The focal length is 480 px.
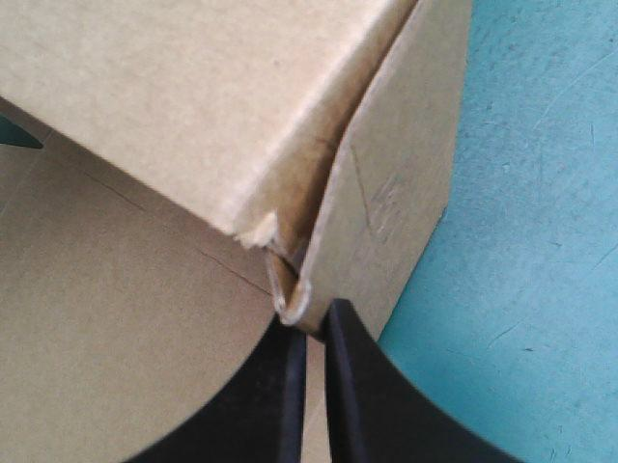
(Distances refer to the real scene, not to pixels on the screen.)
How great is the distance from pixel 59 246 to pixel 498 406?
0.276 meters

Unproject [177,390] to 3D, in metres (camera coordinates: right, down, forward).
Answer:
(-0.073, 0.102, 0.270)

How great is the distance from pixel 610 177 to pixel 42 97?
0.859ft

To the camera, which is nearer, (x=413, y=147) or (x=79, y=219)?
(x=413, y=147)

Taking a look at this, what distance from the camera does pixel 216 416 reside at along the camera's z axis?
0.071 meters

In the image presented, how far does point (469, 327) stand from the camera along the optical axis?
248 mm

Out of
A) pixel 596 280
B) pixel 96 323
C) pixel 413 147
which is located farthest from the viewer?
pixel 96 323

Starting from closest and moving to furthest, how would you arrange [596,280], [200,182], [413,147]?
[200,182]
[413,147]
[596,280]

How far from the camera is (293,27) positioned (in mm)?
83

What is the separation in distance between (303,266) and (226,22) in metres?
0.047

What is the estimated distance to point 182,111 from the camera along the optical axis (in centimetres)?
8.2

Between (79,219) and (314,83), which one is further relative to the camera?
(79,219)

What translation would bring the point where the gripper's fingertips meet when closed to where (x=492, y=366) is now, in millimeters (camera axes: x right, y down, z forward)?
(91, 47, 118)

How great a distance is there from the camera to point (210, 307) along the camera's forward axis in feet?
0.907

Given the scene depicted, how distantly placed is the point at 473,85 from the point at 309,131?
0.235 metres

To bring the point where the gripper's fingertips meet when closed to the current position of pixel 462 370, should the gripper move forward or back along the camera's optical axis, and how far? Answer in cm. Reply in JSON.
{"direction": "forward", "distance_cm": 12.1}

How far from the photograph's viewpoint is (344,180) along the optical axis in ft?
0.297

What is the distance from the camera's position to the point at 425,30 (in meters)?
0.096

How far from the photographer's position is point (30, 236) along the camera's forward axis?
12.69 inches

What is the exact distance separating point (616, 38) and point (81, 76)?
0.948ft

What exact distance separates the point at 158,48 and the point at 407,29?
0.046 m

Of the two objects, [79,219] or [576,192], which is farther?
[79,219]

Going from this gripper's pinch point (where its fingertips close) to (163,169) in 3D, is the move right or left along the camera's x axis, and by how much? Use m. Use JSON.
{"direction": "left", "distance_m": 0.025}

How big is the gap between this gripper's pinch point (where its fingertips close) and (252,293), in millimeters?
156

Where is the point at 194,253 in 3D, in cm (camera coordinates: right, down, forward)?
(-6.8, 2.7, 28.9)

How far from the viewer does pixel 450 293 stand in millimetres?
255

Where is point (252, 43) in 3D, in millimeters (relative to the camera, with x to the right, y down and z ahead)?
(-10, -29, 84)
